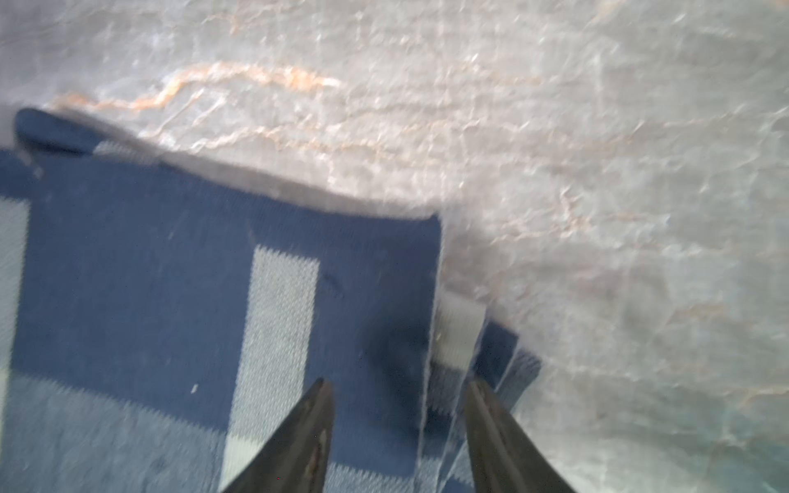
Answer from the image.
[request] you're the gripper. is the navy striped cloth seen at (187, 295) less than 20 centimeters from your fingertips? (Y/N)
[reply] Y
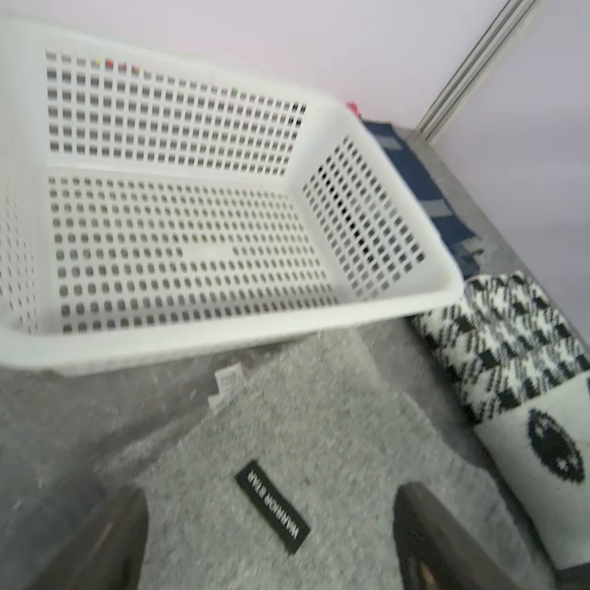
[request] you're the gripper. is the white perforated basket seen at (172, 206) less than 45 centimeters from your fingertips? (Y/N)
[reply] Y
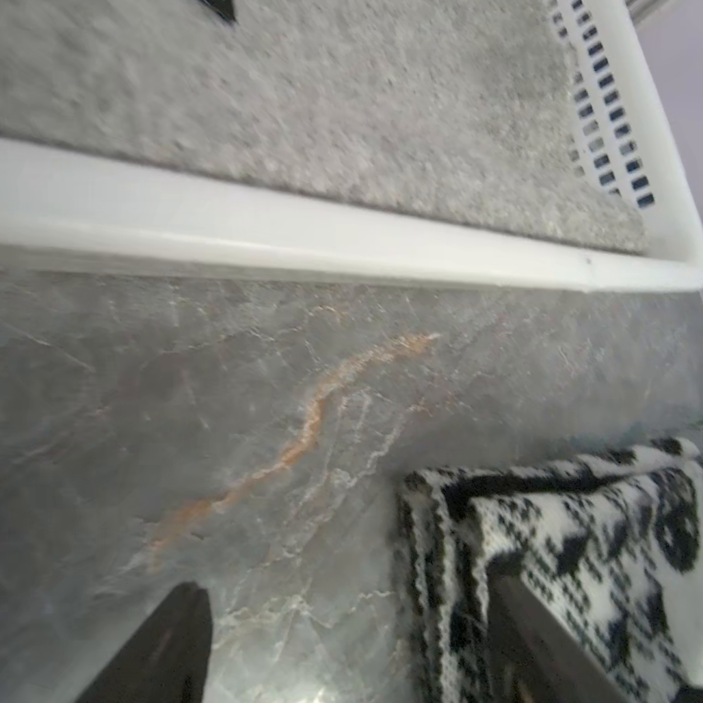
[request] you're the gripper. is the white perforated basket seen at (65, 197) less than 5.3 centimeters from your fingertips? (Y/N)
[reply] N
